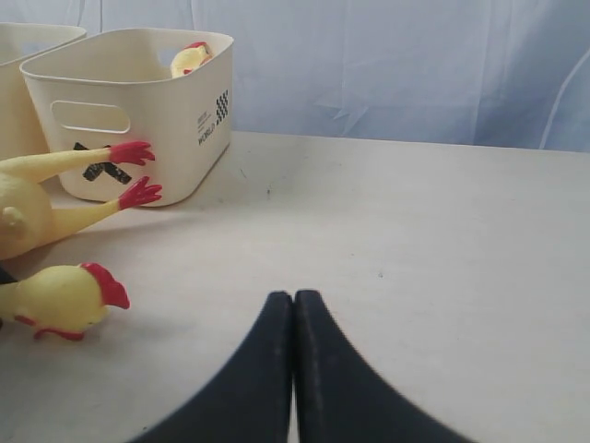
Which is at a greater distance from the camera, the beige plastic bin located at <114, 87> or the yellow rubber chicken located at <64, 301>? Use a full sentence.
From the camera's viewpoint, the farther of the beige plastic bin located at <114, 87> and the yellow rubber chicken located at <64, 301> is the beige plastic bin.
